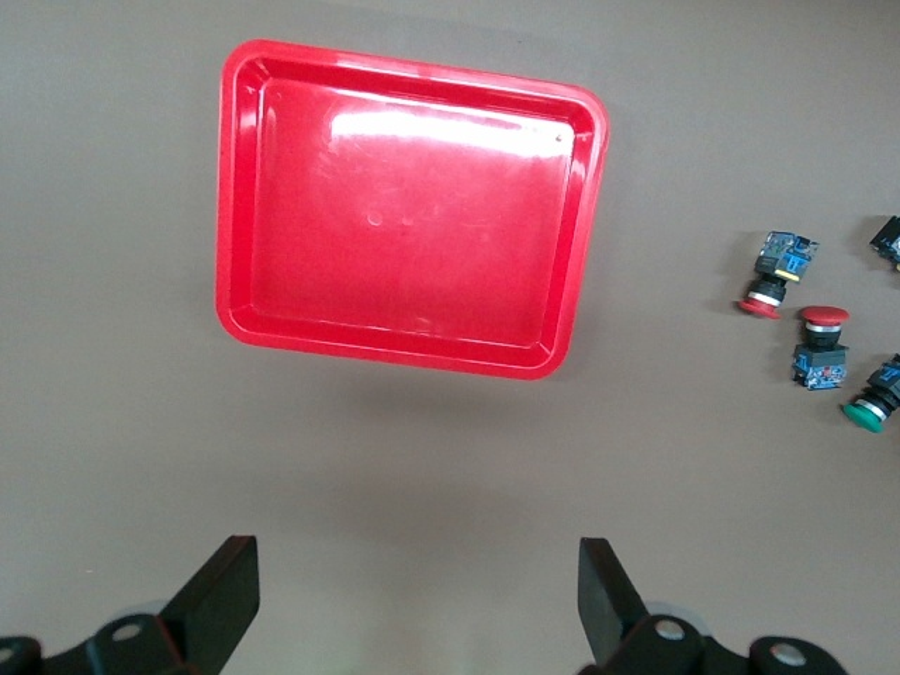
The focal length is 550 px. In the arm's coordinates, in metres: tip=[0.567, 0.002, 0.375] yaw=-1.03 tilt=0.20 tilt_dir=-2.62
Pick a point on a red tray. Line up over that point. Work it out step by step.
Red tray: pixel (407, 213)
Where the gripper would land: (444, 297)
Gap right in the picture ≈ -0.033 m
Gap up in the picture ≈ 0.081 m
Picture right, in the arm's axes = (cos(yaw), sin(yaw)) = (cos(-1.03), sin(-1.03)) = (0.515, -0.857)
Picture up, in the arm's axes = (-sin(yaw), cos(yaw)) = (0.857, 0.515)
Move = gap right * picture right + gap up * picture up = -0.033 * (0.515, -0.857) + 0.081 * (0.857, 0.515) = (0.052, 0.070) m
New position = tip + move = (0.567, 0.002) + (0.052, 0.070) = (0.619, 0.072) m
Length of the move = sqrt(0.052^2 + 0.070^2) = 0.087 m
Lined up before the move (within 0.02 m)? 0.087 >= 0.02, so no
